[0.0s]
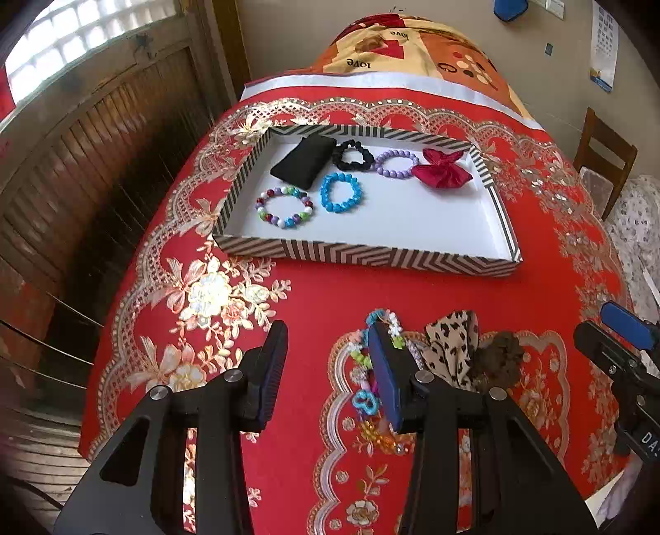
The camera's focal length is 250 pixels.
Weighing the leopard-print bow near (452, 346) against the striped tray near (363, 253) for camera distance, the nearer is the leopard-print bow.
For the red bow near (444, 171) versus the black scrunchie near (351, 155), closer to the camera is the red bow.
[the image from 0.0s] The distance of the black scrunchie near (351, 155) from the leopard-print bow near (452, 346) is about 11.6 inches.
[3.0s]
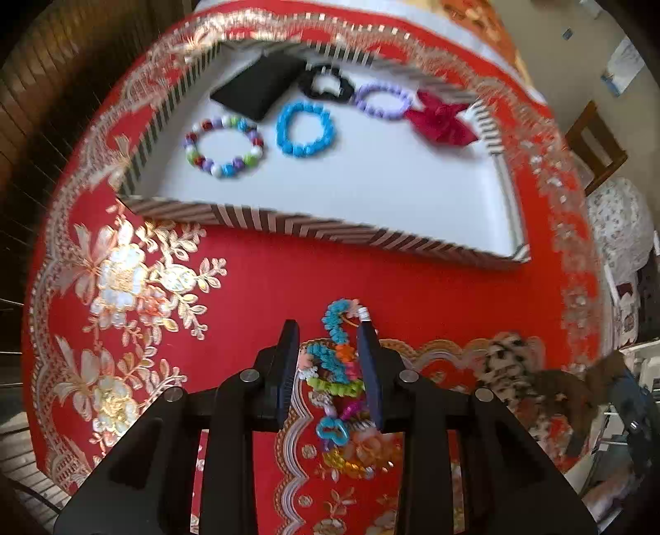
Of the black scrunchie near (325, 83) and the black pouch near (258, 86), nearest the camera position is the black pouch.
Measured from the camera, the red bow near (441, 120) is 8.4 inches away.
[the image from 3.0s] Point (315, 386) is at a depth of 5.9 inches.
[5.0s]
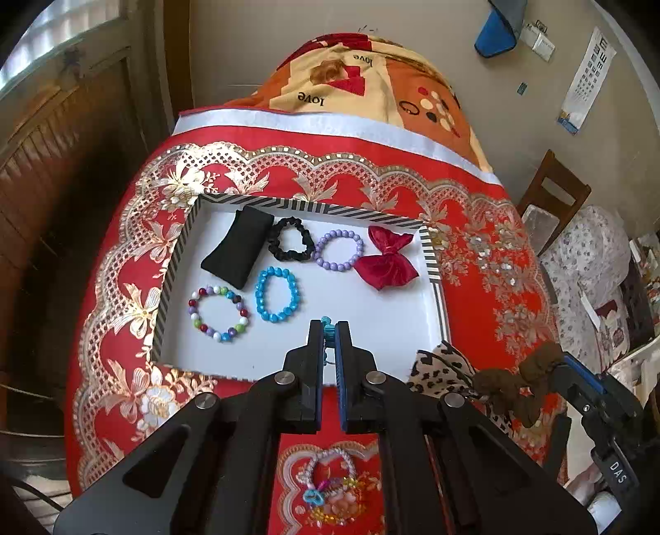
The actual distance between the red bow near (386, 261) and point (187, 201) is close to 12.0 inches.
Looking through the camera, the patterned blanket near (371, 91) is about 16.5 inches away.
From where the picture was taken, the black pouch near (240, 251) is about 11.0 inches away.
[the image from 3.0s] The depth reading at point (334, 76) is 8.7 inches.
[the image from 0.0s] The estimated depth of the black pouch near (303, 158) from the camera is 12.1 inches.
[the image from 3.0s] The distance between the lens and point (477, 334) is 7.3 inches.
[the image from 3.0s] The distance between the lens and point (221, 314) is 6.2 inches.
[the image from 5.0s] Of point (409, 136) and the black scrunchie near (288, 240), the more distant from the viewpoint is point (409, 136).
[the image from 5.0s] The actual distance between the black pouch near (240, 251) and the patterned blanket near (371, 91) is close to 16.4 inches.
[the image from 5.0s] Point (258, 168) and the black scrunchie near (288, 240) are 5.3 inches apart.
